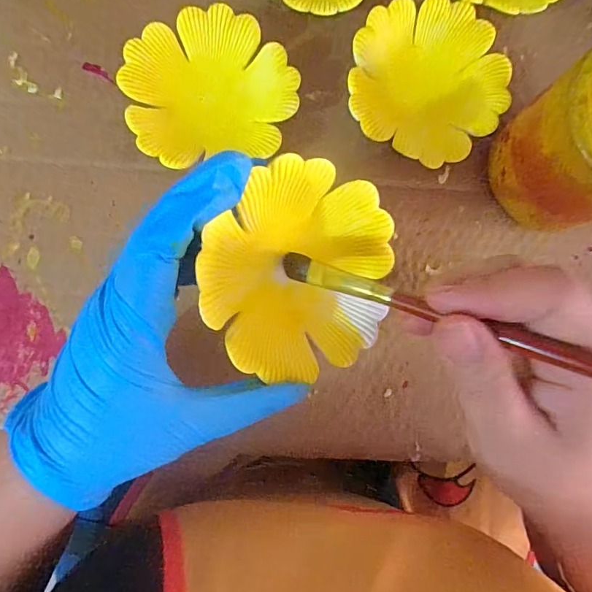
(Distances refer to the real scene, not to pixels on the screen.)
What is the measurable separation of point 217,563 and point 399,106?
0.27 meters

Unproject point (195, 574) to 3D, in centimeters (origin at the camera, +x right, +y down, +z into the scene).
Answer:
(-4.1, 11.3, 16.9)

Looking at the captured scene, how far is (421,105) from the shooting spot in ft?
0.93

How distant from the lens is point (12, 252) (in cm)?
26.9

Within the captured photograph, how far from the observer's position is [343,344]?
0.716 feet

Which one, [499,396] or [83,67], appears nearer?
[499,396]

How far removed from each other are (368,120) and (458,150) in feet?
0.20

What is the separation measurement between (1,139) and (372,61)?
9.41 inches

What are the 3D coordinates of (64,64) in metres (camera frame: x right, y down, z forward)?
(-0.148, -0.148, 0.283)

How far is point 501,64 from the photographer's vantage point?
0.28 m

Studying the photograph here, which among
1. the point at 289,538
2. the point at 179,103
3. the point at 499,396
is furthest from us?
the point at 179,103

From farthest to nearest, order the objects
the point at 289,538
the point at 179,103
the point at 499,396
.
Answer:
the point at 179,103 → the point at 289,538 → the point at 499,396

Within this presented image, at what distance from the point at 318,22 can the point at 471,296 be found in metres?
0.24

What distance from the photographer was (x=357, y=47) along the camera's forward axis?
0.902 feet

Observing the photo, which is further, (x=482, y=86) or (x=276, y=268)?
(x=482, y=86)

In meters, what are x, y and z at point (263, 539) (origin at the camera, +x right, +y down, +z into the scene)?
(-0.015, 0.112, 0.193)

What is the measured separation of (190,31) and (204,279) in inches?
7.36

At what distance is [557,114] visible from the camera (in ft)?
0.74

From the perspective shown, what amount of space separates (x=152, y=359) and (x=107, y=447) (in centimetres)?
4.2

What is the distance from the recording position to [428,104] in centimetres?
28.4

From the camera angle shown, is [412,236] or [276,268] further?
[412,236]

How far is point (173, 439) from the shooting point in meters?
0.18

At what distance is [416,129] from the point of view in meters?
0.28
